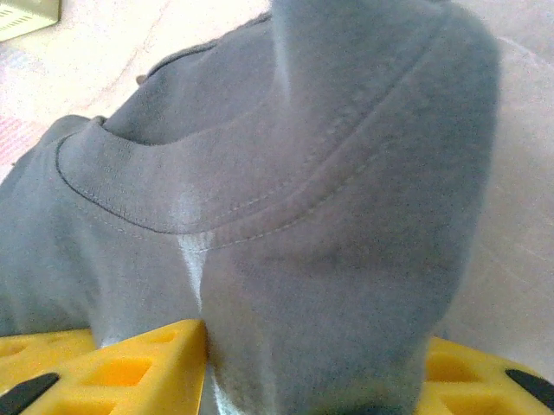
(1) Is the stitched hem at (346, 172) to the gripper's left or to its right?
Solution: Right
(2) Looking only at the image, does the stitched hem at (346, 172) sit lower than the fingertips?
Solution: No
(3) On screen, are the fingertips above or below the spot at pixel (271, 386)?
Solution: Above
